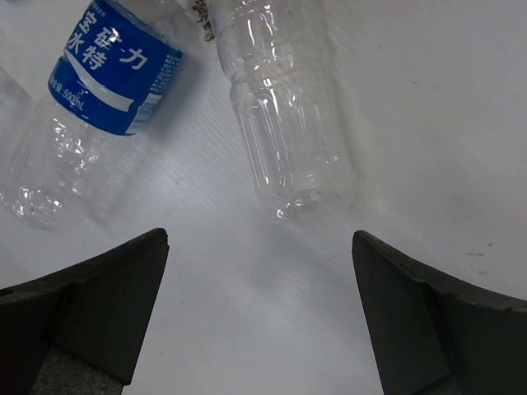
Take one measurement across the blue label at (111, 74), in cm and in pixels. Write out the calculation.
Physical size ≈ 6.9 cm
Edges: (84, 119), (142, 23)
Size in the image = √((142 − 84)² + (119 − 23)²) = 112 px
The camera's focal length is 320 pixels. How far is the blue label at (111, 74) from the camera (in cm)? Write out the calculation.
Depth = focal length × physical size ÷ size in the image = 320 × 6.9 ÷ 112 = 19.7 cm
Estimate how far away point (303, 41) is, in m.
0.224
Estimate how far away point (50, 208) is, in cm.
29.2
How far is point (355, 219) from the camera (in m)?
0.242
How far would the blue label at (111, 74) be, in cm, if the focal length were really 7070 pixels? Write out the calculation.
Depth = focal length × physical size ÷ size in the image = 7070 × 6.9 ÷ 112 = 435.6 cm
